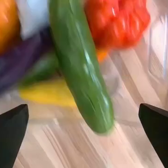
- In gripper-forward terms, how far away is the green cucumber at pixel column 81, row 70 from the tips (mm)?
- About 48 mm.
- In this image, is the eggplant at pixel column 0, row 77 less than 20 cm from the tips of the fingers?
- Yes.
